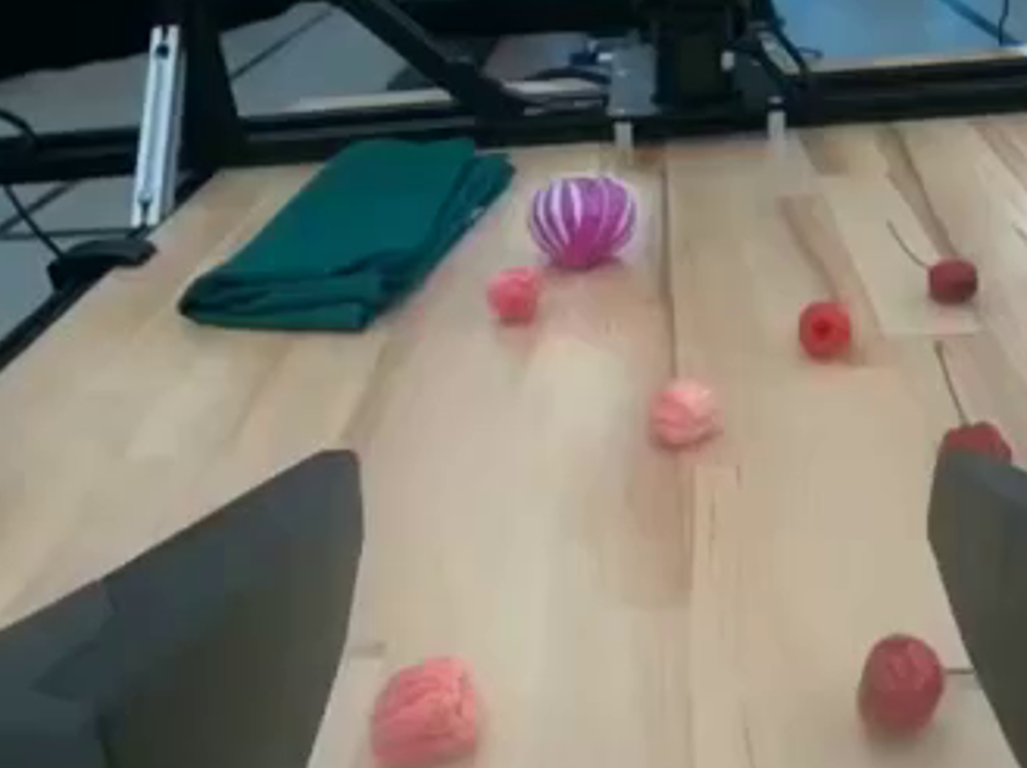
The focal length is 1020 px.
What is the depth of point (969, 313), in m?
0.460
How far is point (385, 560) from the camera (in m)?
0.345
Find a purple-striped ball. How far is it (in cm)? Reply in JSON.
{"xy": [585, 207], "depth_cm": 51.9}
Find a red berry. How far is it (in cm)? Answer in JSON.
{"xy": [903, 666], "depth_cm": 25.8}
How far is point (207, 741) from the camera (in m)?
0.070
